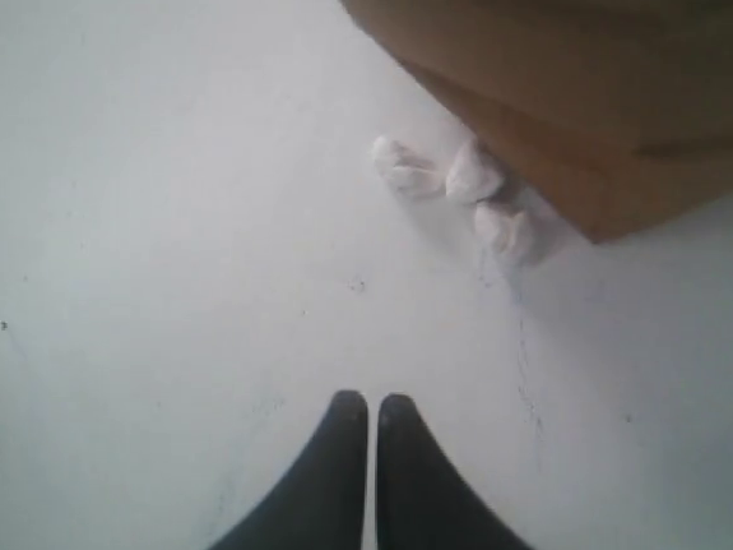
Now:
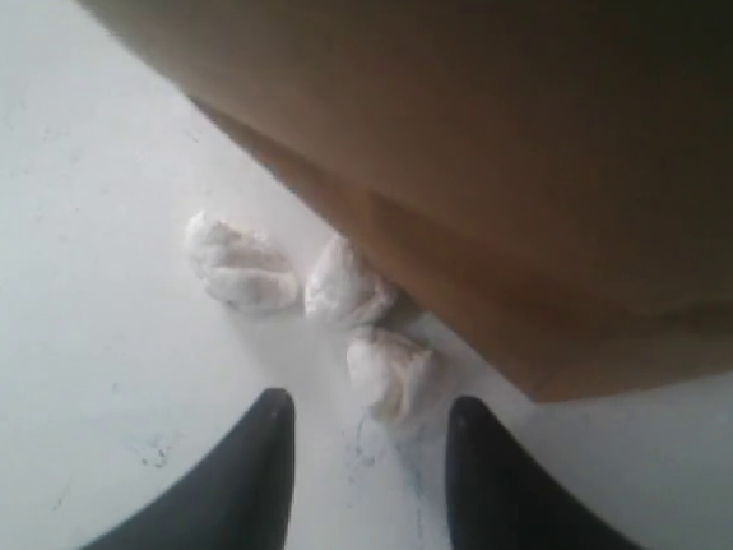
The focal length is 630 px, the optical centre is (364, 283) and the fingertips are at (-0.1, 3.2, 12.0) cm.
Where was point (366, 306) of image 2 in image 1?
[485, 187]
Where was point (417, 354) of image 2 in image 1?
[519, 212]
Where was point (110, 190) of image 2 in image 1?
[325, 126]
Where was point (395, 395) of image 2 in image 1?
[505, 236]
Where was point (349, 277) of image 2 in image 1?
[475, 168]
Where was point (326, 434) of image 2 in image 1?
[460, 270]
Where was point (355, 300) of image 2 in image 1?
[479, 183]
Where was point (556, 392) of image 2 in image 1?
[605, 232]
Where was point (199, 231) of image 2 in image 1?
[382, 145]
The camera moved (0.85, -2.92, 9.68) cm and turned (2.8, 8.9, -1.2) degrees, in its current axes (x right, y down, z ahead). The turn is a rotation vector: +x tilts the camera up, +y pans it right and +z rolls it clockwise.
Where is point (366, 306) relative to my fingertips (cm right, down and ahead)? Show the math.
In image 1: (485, 187)
Lens distortion: small
Without the rotation = (485, 187) rotated by (-2.8, -8.9, 1.2) degrees = (387, 221)
Shift in y = 221 - 306 = -85 px
Pixels from centre = 221 - 283 = -62 px
Depth = (focal length * move down - pixels from centre * move ahead) / shift = (630 * (-2.92) - (-62) * 9.68) / (-85) = (-1839.6 - (-600.16)) / (-85) = -1239.44 / (-85) = 14.6 cm
Right of the camera = (x - centre x) * depth / focal length = (366 - 364) * 14.6 / 630 = 0.0 cm
Down from the camera = (y - centre y) * depth / focal length = (306 - 283) * 14.6 / 630 = 0.5 cm
From the fingertips = (right, down, depth) - fingertips = (0.0, 0.5, 14.6) - (-0.1, 3.2, 12.0) = (0.1, -2.7, 2.6) cm
Between the fingers? no
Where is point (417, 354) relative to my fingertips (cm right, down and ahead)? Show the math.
In image 1: (519, 212)
Lens distortion: small
Without the rotation = (519, 212) rotated by (-2.8, -8.9, 1.2) degrees = (419, 247)
Shift in y = 247 - 354 = -107 px
Pixels from centre = 247 - 283 = -36 px
Depth = (focal length * move down - pixels from centre * move ahead) / shift = (630 * (-2.92) - (-36) * 9.68) / (-107) = (-1839.6 - (-348.48)) / (-107) = -1491.12 / (-107) = 13.9 cm
Right of the camera = (x - centre x) * depth / focal length = (417 - 364) * 13.9 / 630 = 1.2 cm
Down from the camera = (y - centre y) * depth / focal length = (354 - 283) * 13.9 / 630 = 1.6 cm
From the fingertips = (right, down, depth) - fingertips = (1.2, 1.6, 13.9) - (-0.1, 3.2, 12.0) = (1.3, -1.6, 1.9) cm
Between the fingers? no
